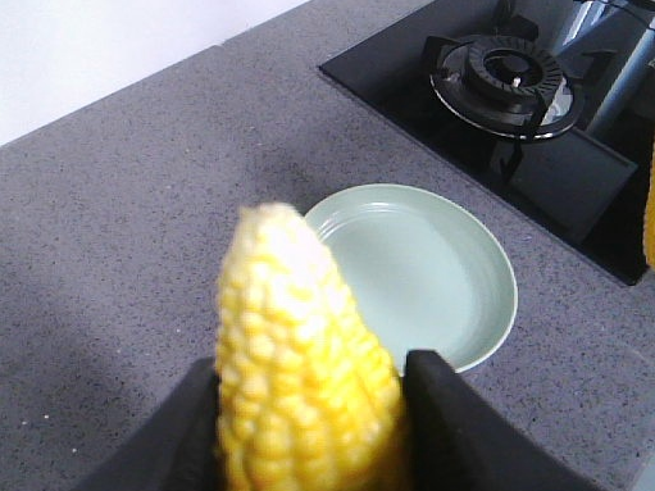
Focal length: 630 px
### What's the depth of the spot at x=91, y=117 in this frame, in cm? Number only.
63.9

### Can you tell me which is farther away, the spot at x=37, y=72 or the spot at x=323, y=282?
spot at x=37, y=72

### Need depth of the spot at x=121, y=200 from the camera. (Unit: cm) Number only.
58.2

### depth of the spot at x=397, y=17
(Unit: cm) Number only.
82.7

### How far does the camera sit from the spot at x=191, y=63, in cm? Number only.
71.1

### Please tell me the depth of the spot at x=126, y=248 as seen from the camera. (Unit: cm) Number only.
55.0

